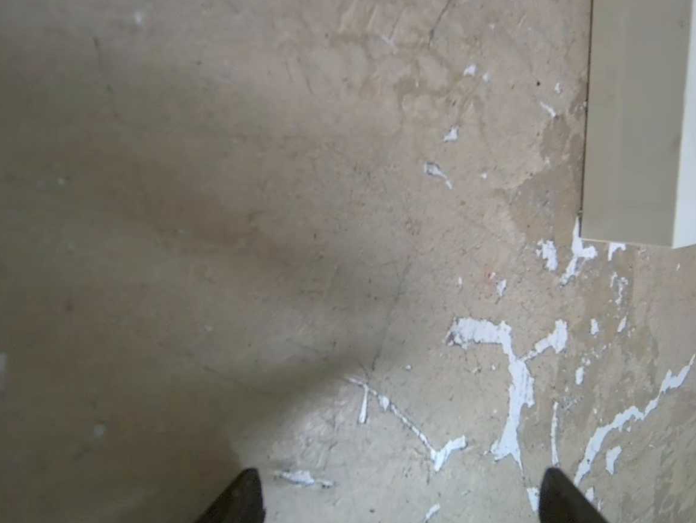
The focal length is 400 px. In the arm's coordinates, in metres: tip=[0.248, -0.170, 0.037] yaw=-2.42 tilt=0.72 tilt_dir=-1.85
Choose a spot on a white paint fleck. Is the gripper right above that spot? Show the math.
White paint fleck: at (673, 381)
Where the gripper would land: (353, 445)
Offset right in the image: about 0.225 m
Offset up in the image: about -0.034 m (measured parallel to the ground, though from here the point appears above the landing spot)
Image right, in the arm's axes = (cos(yaw), sin(yaw)) = (cos(-2.42), sin(-2.42)) = (-0.751, -0.661)
Image up, in the arm's axes = (-sin(yaw), cos(yaw)) = (0.661, -0.751)
Move = offset right * image right + offset up * image up = 0.225 * (-0.751, -0.661) + (-0.034) * (0.661, -0.751) = (-0.191, -0.123) m
Goal = tip + move = (0.248, -0.170) + (-0.191, -0.123) = (0.057, -0.293) m
Distance to move = sqrt((-0.191)^2 + (-0.123)^2) = 0.227 m
Lined up (within 0.02 m)? 0.227 >= 0.02, so no
